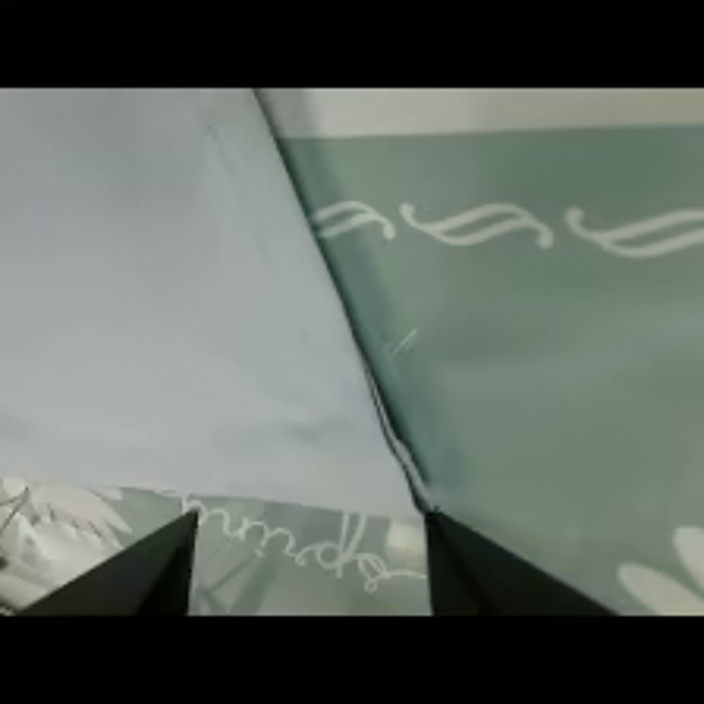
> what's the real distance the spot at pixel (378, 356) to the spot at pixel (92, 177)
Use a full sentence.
The direct distance between the spot at pixel (378, 356) and the spot at pixel (92, 177) works out to 0.099 m.
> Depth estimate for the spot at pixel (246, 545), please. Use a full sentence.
The camera's distance to the spot at pixel (246, 545) comes out to 0.278 m.
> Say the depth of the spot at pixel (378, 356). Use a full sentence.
In camera coordinates, the spot at pixel (378, 356) has a depth of 0.187 m.
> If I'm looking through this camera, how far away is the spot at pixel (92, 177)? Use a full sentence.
By my estimate, the spot at pixel (92, 177) is 0.209 m from the camera.
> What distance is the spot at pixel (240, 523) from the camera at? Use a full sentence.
From the viewpoint of this photo, the spot at pixel (240, 523) is 0.272 m away.
